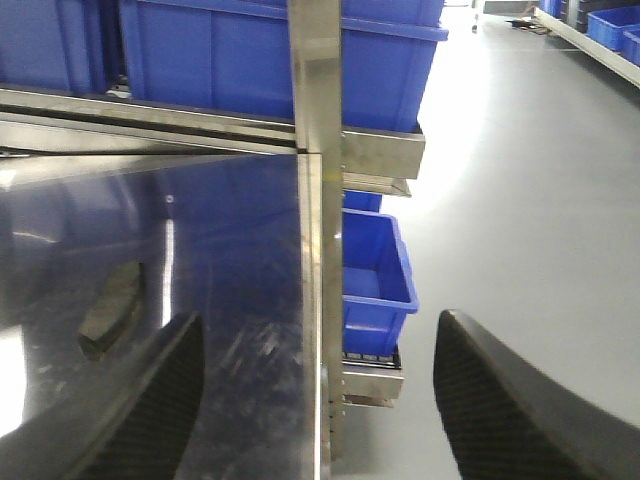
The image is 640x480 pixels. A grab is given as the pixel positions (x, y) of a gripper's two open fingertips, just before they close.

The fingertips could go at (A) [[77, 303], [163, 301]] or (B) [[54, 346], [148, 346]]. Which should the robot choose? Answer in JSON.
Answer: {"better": "A", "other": "off_balance"}

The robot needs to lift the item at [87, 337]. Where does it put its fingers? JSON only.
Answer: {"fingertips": [[88, 304], [151, 303]]}

